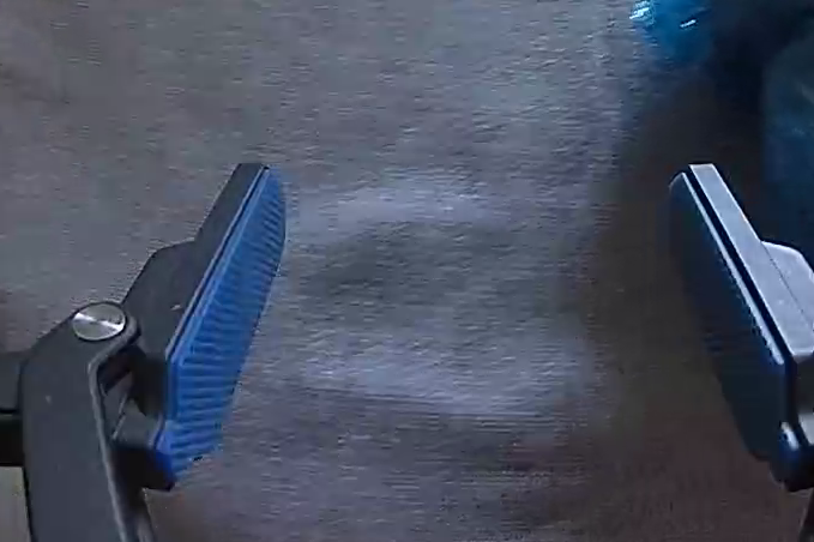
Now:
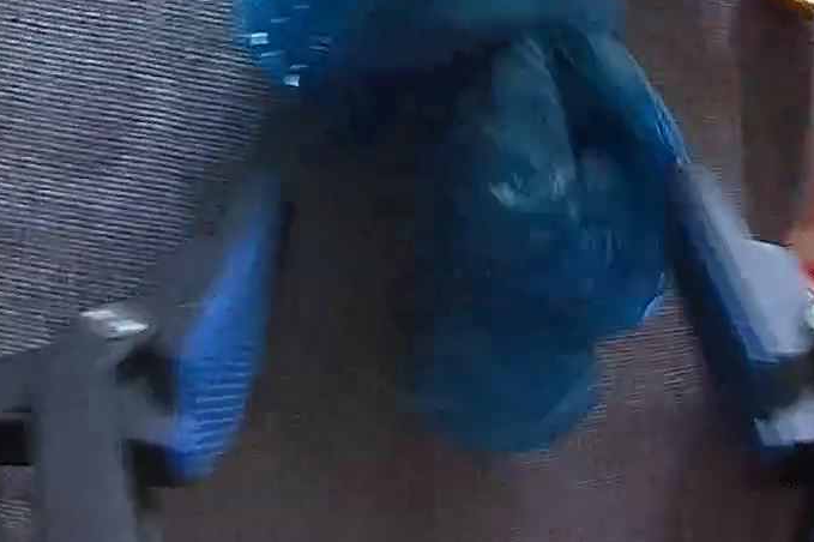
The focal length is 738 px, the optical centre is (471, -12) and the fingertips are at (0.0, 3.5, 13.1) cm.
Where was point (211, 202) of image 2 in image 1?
[662, 193]
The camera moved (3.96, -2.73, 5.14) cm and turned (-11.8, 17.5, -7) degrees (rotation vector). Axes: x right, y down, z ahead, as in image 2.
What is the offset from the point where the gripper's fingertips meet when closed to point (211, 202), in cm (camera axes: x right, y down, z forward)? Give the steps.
Same point in image 1: (662, 193)
Lens distortion: too large to triangulate
Estimated depth ~ 13.9 cm
Right of the camera ~ -5.3 cm
Down from the camera ~ 4.3 cm
From the fingertips = (right, down, depth) - fingertips = (-5.3, 4.3, 13.9) - (0.0, 3.5, 13.1) = (-5.3, 0.8, 0.8) cm
Is that point where the fingertips would close? no
